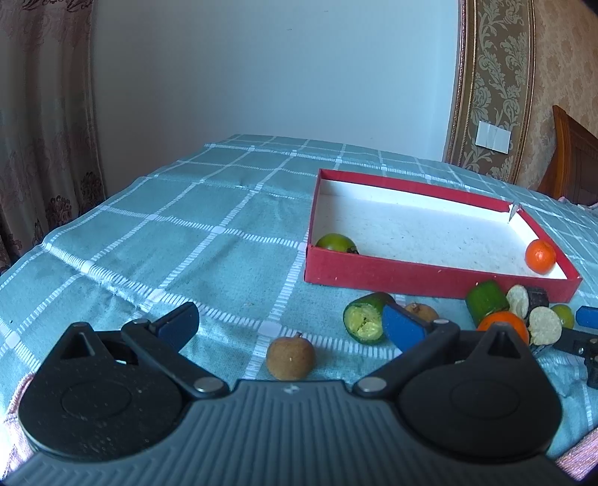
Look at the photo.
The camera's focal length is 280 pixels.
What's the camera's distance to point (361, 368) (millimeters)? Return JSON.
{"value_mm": 150}
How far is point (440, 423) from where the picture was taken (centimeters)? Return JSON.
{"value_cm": 4}
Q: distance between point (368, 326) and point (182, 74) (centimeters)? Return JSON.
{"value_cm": 89}
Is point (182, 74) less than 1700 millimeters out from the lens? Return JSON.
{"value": true}
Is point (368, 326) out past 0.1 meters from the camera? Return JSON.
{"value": true}
